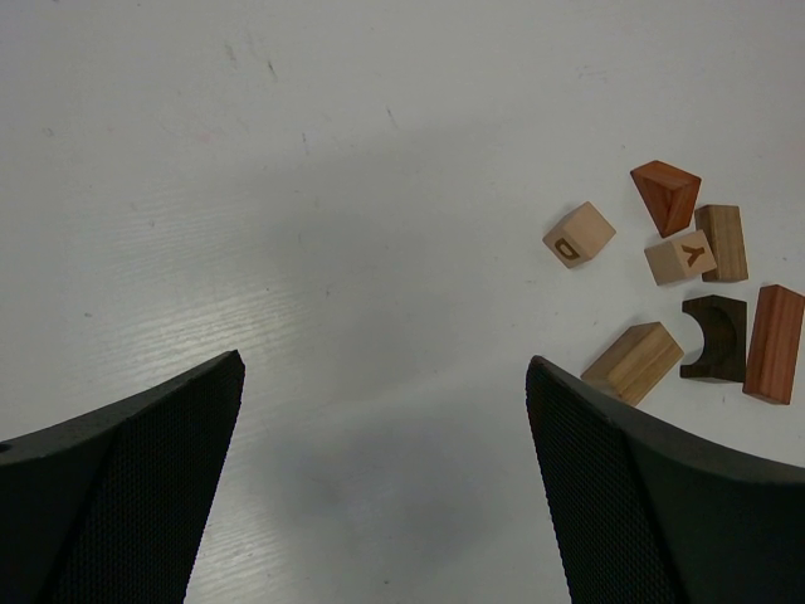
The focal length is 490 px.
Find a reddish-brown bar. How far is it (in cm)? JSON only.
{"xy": [771, 344], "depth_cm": 37.4}
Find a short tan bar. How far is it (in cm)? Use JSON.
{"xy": [723, 242], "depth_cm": 37.6}
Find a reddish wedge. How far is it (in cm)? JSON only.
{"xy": [666, 194], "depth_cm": 36.5}
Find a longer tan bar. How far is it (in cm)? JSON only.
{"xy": [633, 361], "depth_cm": 32.7}
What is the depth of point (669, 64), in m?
0.409
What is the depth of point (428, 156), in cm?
34.9
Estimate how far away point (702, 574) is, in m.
0.063
